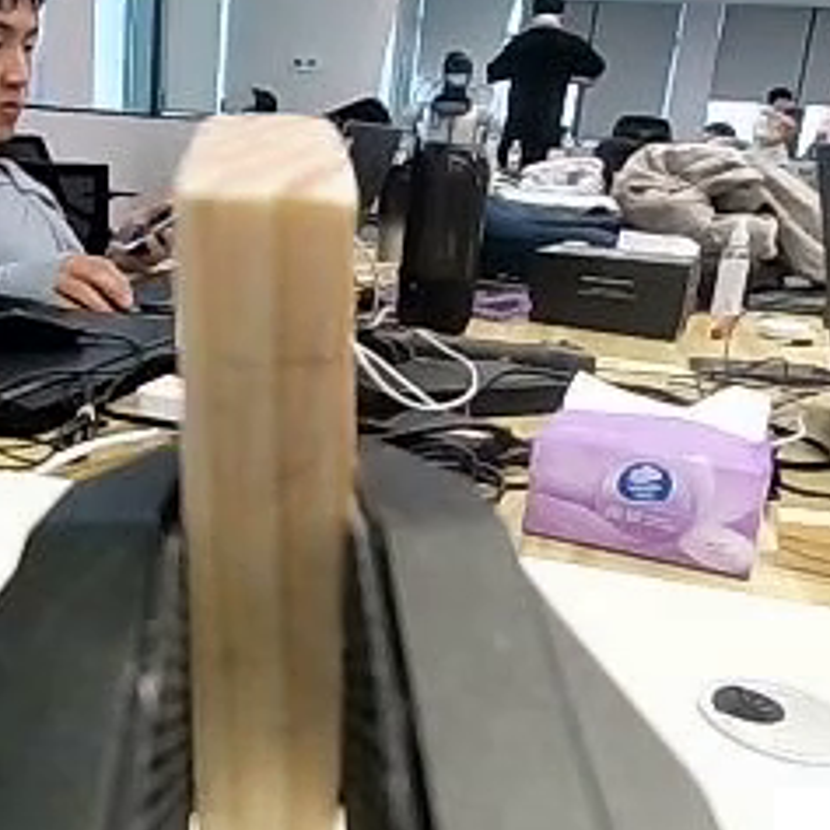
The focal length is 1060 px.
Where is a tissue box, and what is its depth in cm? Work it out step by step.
Pixel: (670, 488)
Endpoints: (634, 551), (660, 417)
Size in the image = sqrt((660 - 634)^2 + (551 - 417)^2) = 136 px
Actual size: about 7.5 cm
Distance from the camera = focal length * actual size / size in the image = 1060 * 7.5 / 136 = 58.5 cm
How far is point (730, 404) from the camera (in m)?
0.618
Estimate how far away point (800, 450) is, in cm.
83.1
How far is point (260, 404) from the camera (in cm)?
7.8
